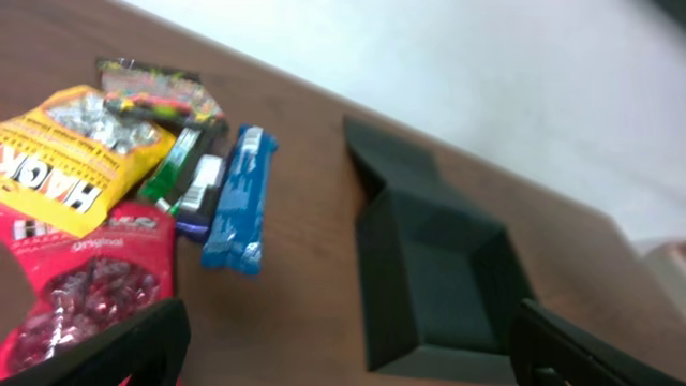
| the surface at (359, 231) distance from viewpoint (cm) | 44.1 |
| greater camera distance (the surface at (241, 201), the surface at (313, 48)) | surface at (313, 48) |
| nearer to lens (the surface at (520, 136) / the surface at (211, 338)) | surface at (211, 338) |
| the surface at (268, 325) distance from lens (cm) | 31.3 |
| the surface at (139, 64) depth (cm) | 43.5 |
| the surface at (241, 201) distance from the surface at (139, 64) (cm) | 25.3 |
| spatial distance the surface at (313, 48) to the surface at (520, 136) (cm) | 49.4 |
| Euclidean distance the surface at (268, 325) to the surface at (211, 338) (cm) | 5.0 |
